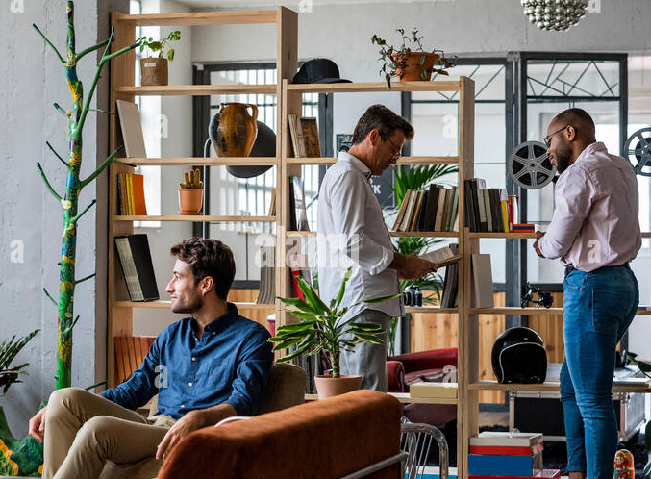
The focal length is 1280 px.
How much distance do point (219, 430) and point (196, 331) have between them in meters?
1.78

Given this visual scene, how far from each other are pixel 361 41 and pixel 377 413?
7572 mm

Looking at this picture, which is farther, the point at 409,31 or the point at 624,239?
the point at 409,31

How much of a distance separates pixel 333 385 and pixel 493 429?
14.0 ft

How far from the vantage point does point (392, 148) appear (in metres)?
5.09

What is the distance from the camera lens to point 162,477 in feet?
7.54

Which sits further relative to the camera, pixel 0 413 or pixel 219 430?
pixel 0 413

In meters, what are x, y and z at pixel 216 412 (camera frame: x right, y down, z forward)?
(-0.31, 0.49, 3.57)

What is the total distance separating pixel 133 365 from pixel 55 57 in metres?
1.44

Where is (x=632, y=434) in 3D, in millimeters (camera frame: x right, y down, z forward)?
(1913, 1215, 7935)

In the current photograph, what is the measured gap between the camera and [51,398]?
3874mm

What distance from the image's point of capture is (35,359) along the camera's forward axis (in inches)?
226

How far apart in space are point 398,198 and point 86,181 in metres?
1.56

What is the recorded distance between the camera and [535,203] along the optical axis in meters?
9.99

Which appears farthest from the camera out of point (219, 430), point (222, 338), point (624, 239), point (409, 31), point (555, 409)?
point (409, 31)

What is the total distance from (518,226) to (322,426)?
3.48 meters

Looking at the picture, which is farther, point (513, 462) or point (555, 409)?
point (555, 409)

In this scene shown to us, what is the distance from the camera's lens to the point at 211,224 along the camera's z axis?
10.9 metres

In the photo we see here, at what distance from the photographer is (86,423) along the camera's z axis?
3.71 metres

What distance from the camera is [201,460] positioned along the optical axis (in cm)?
230

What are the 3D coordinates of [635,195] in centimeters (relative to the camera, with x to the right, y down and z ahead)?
(124, -17, 513)

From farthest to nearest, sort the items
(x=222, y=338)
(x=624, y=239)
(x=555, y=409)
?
(x=555, y=409), (x=624, y=239), (x=222, y=338)

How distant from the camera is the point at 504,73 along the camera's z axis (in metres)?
10.4
